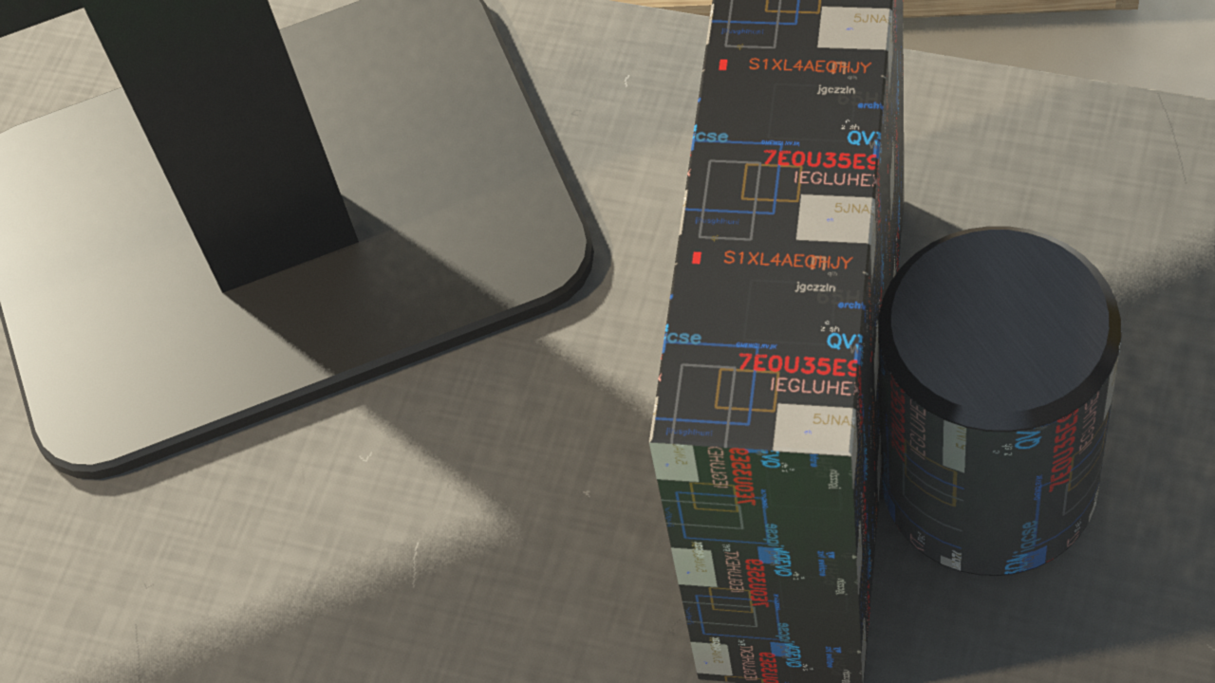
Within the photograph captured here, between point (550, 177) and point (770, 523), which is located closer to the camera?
point (770, 523)

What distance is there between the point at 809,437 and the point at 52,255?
37.8 centimetres

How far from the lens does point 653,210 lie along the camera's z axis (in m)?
0.865

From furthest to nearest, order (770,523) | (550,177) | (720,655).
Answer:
(550,177), (720,655), (770,523)

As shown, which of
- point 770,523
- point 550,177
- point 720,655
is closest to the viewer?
point 770,523

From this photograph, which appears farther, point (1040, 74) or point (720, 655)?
point (1040, 74)

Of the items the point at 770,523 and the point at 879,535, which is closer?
the point at 770,523

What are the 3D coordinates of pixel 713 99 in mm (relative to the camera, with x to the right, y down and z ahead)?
(32, -73, 678)

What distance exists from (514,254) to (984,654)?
231mm

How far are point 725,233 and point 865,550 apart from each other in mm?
124

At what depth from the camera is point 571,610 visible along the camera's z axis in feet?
2.566

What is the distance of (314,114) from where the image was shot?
895 mm

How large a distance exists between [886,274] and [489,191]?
0.186 metres

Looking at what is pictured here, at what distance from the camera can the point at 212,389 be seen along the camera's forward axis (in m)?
0.834

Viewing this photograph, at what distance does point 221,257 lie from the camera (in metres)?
0.838

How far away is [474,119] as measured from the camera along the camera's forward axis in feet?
2.903

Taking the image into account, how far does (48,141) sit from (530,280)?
211 millimetres

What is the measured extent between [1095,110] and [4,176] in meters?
0.427

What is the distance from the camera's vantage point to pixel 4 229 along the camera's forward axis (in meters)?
0.884

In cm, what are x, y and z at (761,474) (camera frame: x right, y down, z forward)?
(4.3, 3.7, 62.8)

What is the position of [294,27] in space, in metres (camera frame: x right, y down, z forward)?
(-0.127, -0.127, 0.920)

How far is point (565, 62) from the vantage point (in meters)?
0.907

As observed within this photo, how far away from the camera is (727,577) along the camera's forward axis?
2.262 ft
